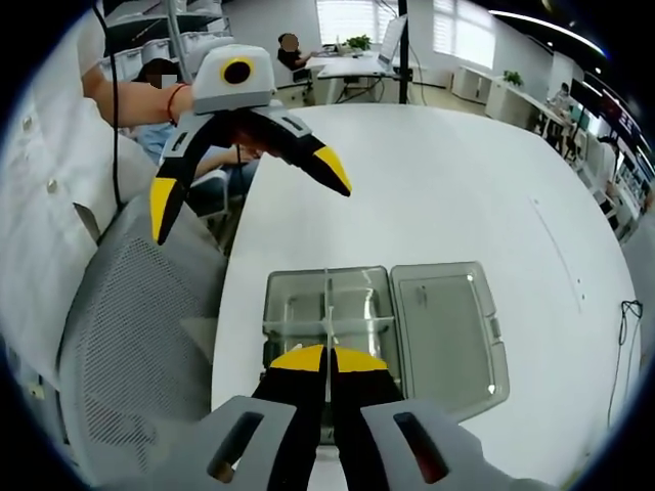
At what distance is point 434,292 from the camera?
0.657 ft

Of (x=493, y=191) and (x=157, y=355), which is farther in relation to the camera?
(x=493, y=191)

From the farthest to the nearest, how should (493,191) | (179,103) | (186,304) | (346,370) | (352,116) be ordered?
(352,116)
(493,191)
(186,304)
(179,103)
(346,370)

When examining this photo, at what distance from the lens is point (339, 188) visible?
0.590 feet

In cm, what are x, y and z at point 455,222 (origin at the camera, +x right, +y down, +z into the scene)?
(18.9, -4.2, 28.0)

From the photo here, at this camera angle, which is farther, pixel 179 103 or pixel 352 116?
pixel 352 116

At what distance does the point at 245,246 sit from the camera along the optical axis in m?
0.289

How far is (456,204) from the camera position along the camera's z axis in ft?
0.985

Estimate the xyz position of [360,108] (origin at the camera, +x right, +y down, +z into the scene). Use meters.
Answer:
(0.099, -0.430, 0.552)

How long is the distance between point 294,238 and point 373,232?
0.344ft

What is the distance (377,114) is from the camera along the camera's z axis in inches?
20.51

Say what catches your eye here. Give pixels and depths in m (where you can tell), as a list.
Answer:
- grey mesh chair (134,327)
- box (281,308): 0.224 m
- divider (328,308)

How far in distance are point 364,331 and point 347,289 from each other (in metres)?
0.050

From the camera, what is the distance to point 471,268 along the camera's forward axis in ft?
0.673

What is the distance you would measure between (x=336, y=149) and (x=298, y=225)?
0.211 meters

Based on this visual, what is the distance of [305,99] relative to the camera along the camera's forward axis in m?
2.801

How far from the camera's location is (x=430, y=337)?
0.578ft

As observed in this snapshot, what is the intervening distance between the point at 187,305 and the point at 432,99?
4.047 meters
